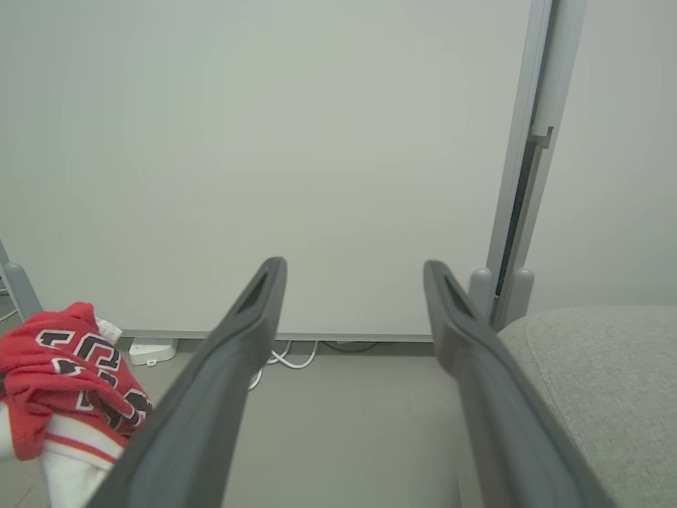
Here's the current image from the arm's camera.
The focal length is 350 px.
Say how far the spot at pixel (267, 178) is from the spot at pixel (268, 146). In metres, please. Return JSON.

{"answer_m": 0.053}

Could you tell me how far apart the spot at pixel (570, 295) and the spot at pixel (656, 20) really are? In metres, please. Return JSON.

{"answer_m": 0.471}

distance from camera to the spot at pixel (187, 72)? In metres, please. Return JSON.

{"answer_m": 0.530}

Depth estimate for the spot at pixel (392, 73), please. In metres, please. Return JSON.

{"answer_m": 0.507}

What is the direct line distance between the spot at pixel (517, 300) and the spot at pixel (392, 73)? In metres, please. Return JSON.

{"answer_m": 0.478}

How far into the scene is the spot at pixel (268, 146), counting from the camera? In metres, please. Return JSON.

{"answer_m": 0.571}

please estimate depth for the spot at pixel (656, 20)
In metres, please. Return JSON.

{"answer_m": 0.435}

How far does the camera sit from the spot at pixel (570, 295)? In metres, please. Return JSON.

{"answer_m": 0.656}

